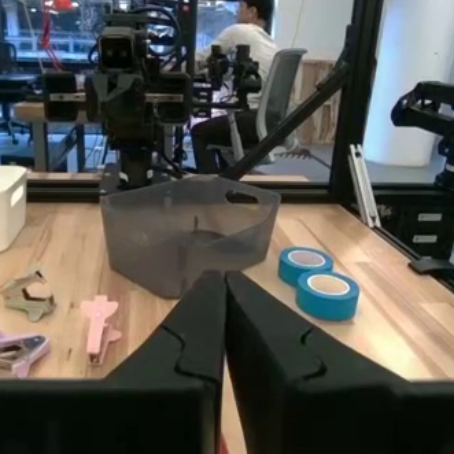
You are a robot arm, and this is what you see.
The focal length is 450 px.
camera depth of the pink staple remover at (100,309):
37.9cm
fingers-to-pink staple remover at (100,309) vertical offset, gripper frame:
Down by 15.2cm
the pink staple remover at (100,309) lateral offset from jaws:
Left by 8.2cm
